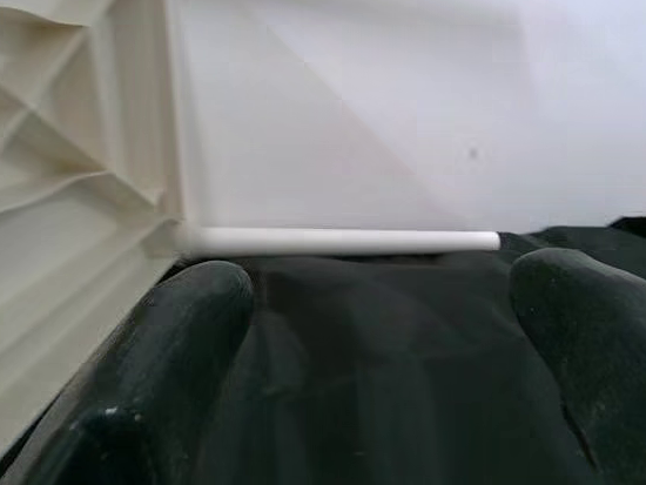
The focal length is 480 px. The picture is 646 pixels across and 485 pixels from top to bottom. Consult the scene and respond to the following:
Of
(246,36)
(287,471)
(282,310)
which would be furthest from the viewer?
(246,36)

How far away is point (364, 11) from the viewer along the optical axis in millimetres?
493

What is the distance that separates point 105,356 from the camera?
0.065 m

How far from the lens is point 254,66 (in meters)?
0.510

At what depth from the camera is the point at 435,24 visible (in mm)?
503

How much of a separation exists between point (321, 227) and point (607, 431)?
515 mm

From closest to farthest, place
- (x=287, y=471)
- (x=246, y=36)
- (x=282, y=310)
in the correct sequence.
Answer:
(x=287, y=471)
(x=282, y=310)
(x=246, y=36)

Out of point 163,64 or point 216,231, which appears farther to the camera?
point 216,231

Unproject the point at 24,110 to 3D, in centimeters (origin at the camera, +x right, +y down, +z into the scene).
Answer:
(-15.0, -6.6, 23.8)

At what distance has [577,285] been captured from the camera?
79 mm

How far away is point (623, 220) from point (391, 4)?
1.240ft

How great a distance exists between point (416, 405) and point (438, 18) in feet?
1.369

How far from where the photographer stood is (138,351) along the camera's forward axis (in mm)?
66

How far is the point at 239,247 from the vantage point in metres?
0.531

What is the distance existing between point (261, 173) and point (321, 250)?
4.81 inches

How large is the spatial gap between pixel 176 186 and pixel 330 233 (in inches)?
6.79

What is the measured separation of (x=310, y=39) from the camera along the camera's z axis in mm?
502

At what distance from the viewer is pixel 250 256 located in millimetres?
535

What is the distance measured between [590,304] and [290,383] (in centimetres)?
24.4

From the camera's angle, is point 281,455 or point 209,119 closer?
point 281,455

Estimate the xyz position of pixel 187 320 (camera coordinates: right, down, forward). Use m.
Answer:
(-0.021, 0.012, 0.073)

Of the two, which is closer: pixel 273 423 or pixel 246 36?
pixel 273 423

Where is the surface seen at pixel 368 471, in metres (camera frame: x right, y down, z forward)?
(0.021, 0.108, 0.225)
